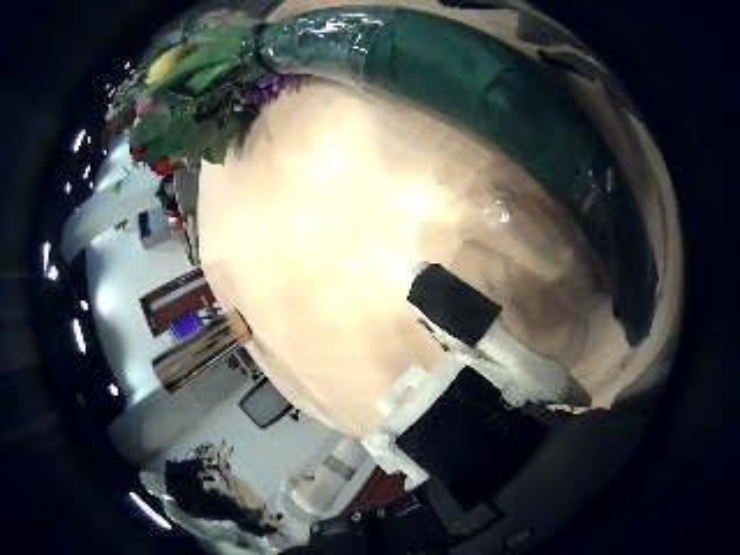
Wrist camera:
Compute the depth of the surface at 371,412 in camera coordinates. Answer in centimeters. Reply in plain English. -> The depth of the surface at 371,412 is 21.5 cm.
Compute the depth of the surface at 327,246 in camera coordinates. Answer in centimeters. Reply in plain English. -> The depth of the surface at 327,246 is 12.9 cm.
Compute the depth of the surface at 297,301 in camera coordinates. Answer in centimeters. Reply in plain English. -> The depth of the surface at 297,301 is 18.7 cm.
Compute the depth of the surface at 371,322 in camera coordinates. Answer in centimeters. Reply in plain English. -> The depth of the surface at 371,322 is 13.6 cm.
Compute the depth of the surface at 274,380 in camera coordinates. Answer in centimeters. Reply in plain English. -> The depth of the surface at 274,380 is 55.8 cm.
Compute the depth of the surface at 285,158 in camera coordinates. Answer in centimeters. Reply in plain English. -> The depth of the surface at 285,158 is 11.7 cm.
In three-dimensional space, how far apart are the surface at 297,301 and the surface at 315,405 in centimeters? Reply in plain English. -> The real-world distance between the surface at 297,301 and the surface at 315,405 is approximately 37.7 cm.
